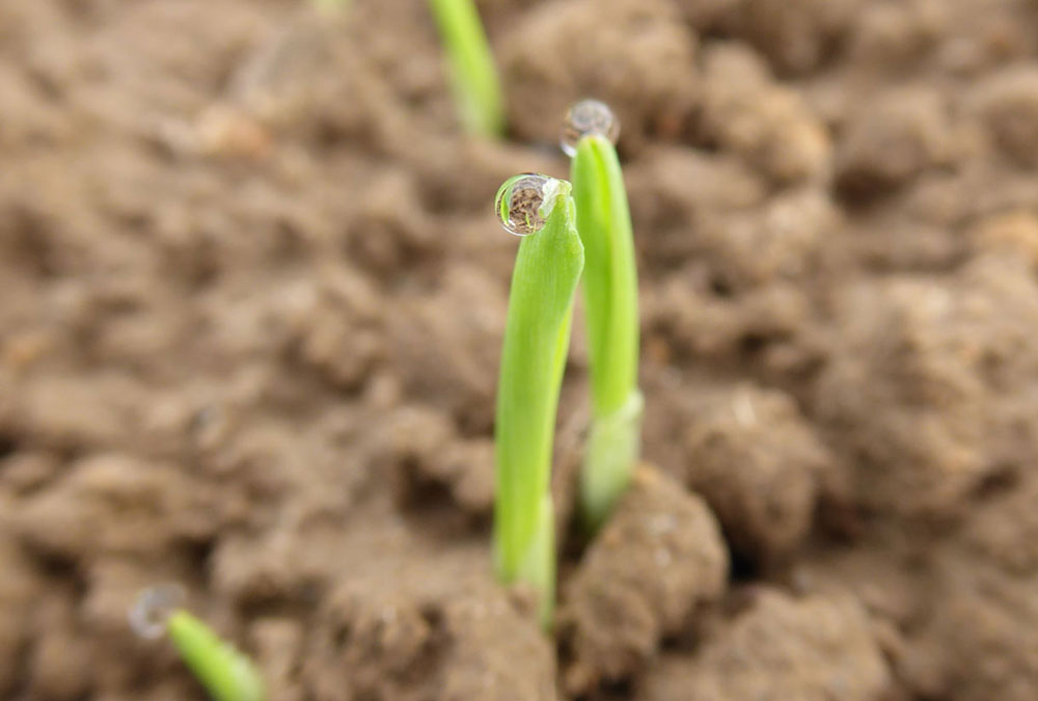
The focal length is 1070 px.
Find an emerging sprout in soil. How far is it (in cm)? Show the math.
Pixel: (531, 376)
Opposite edges: (541, 619), (544, 177)
Span in pixels = sqrt((544 - 541)^2 + (619 - 177)^2) = 442 px
Physical span ≈ 2.4 cm
Depth = focal length * physical span / span in pixels = 1070 * 2.4 / 442 = 5.8 cm
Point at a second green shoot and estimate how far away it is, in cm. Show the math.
Pixel: (606, 308)
Opposite edges: (597, 103), (600, 523)
Span in pixels = sqrt((600 - 597)^2 + (523 - 103)^2) = 420 px
Physical span ≈ 2.5 cm
Depth = focal length * physical span / span in pixels = 1070 * 2.5 / 420 = 6.4 cm
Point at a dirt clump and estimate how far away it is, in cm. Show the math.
Pixel: (756, 469)
Opposite edges: (731, 391), (783, 555)
Span in pixels = sqrt((783 - 731)^2 + (555 - 391)^2) = 172 px
Physical span ≈ 1.3 cm
Depth = focal length * physical span / span in pixels = 1070 * 1.3 / 172 = 8.1 cm
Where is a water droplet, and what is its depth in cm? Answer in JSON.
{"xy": [526, 203], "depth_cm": 5.0}
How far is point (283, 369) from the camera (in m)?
0.094
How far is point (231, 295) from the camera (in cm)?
9.9
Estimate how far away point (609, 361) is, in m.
0.067
